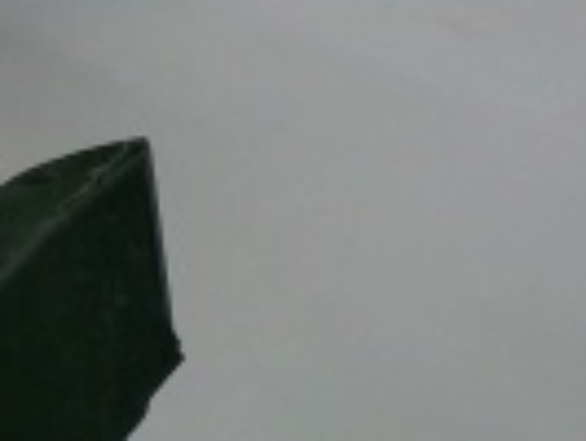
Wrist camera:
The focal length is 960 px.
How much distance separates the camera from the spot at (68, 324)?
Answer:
about 8.4 cm
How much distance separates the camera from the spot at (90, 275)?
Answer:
about 8.6 cm
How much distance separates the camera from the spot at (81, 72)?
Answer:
about 29.0 cm
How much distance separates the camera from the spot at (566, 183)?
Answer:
about 22.9 cm
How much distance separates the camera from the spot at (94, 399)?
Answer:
about 8.8 cm
